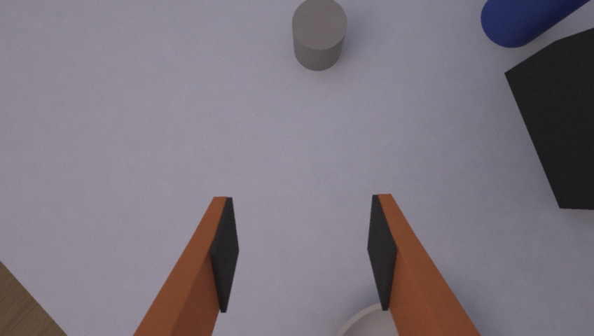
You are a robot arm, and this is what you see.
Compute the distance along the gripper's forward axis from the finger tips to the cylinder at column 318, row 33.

11.7 centimetres

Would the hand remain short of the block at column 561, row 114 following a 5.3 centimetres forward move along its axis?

yes

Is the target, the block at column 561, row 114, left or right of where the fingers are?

right

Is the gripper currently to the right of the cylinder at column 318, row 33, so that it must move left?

no

